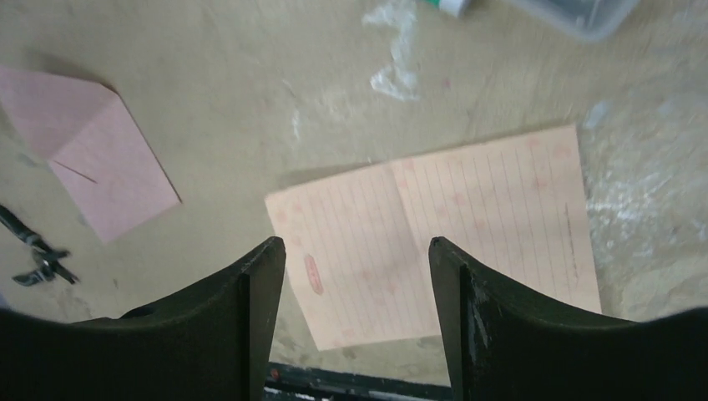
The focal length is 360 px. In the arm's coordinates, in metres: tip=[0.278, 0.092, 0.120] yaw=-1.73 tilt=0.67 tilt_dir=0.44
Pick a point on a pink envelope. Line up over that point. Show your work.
Pink envelope: at (69, 116)
Where the gripper would land: (425, 201)
Offset right in the image: about -0.358 m
Offset up in the image: about 0.054 m
Image right, in the arm's axes = (cos(yaw), sin(yaw)) = (cos(-1.73), sin(-1.73)) = (-0.159, -0.987)
Image up, in the arm's axes = (-sin(yaw), cos(yaw)) = (0.987, -0.159)
Move = offset right * image right + offset up * image up = -0.358 * (-0.159, -0.987) + 0.054 * (0.987, -0.159) = (0.110, 0.345) m
Goal = tip + move = (0.278, 0.092) + (0.110, 0.345) = (0.388, 0.437) m
Distance to move = sqrt(0.110^2 + 0.345^2) = 0.362 m
Already lined up (within 0.02 m)? 0.362 >= 0.02, so no
